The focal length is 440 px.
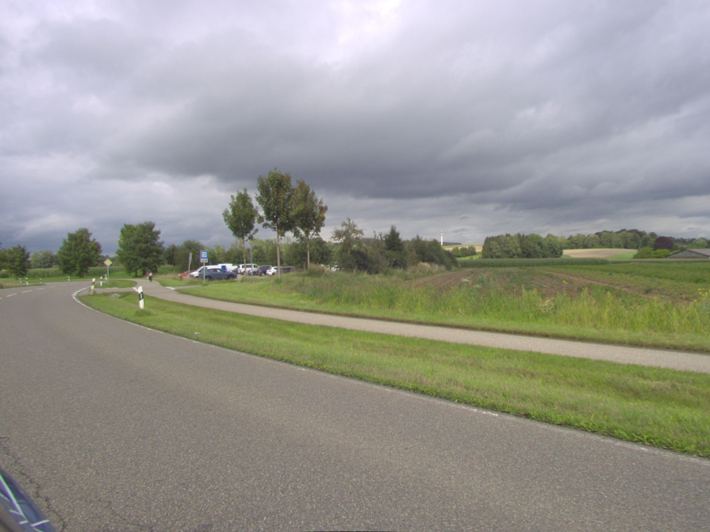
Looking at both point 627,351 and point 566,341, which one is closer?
point 627,351

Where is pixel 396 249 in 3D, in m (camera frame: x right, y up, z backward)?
(5.47, 2.18, -58.49)

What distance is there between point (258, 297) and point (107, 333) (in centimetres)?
1258

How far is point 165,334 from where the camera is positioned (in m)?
11.4

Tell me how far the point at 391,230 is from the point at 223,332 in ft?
162

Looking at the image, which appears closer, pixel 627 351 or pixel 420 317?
pixel 627 351

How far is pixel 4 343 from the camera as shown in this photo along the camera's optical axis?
981 centimetres

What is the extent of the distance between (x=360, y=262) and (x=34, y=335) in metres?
33.4

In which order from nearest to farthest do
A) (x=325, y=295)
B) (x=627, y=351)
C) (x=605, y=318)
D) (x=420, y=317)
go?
(x=627, y=351) → (x=605, y=318) → (x=420, y=317) → (x=325, y=295)

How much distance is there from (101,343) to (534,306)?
11.6 m

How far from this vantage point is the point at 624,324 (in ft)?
35.6

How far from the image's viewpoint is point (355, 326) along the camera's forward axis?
42.4 feet

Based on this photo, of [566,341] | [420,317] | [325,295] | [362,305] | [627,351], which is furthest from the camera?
[325,295]

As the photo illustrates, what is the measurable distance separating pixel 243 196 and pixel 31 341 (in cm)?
2485

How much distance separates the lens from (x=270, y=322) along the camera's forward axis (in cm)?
1366

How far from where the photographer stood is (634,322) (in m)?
10.7

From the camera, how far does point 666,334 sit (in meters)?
9.80

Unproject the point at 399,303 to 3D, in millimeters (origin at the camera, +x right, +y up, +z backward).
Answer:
(1670, -1373, -16558)

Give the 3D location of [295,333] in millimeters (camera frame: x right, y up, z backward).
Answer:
(-1554, -1705, -11573)

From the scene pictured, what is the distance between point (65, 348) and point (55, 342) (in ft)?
3.53

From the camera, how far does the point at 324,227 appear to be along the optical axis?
35.4 metres

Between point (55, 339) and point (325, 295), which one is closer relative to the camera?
point (55, 339)

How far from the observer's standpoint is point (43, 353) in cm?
849
